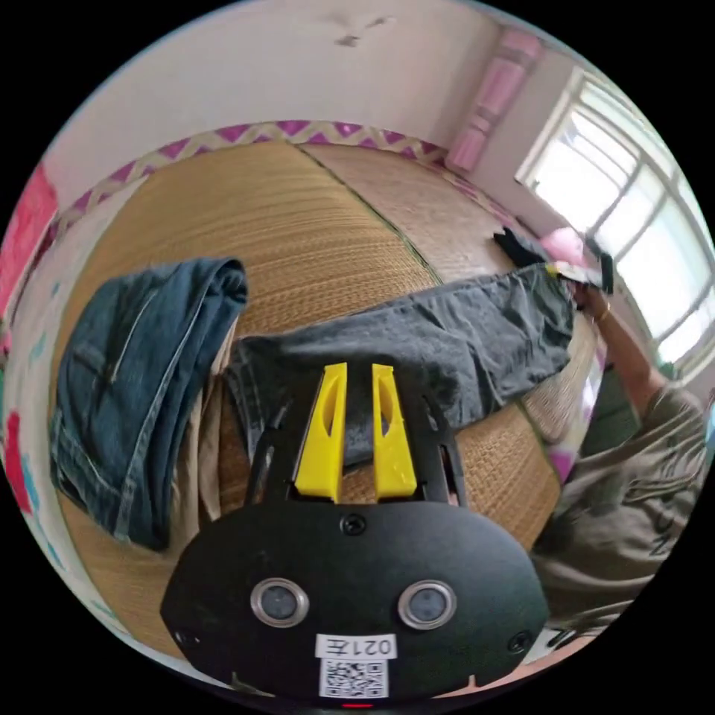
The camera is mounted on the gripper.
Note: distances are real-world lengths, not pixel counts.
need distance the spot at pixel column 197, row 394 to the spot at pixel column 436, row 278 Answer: 53 centimetres.
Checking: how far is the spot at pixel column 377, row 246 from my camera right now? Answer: 47 centimetres.
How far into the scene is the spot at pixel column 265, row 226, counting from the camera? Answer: 43 centimetres.
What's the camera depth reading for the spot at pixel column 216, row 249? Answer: 37 centimetres.
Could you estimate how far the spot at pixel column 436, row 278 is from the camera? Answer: 47 centimetres.
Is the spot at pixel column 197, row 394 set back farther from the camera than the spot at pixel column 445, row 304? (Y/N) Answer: N.
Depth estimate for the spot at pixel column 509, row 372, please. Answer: 39 centimetres.
